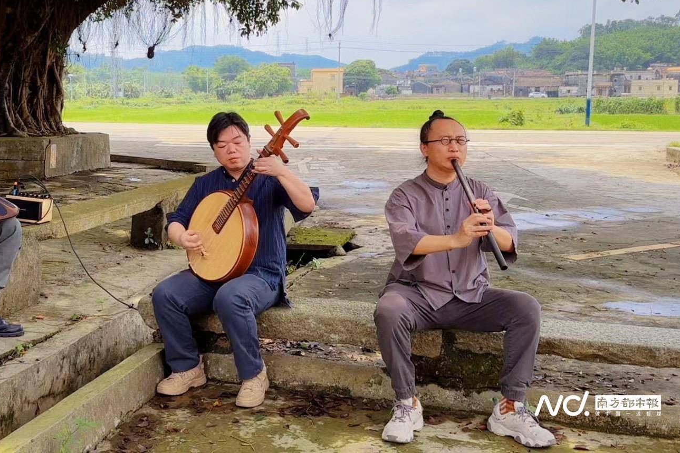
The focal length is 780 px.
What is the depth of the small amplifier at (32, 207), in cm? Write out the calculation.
Endpoints: (5, 198), (52, 200)
Actual span ≈ 28.0 cm
Apparent span = √((52 − 5)² + (200 − 198)²) = 47 px
Distance from the camera = focal length × actual span / apparent span = 780 × 28.0 / 47 = 464.7 cm
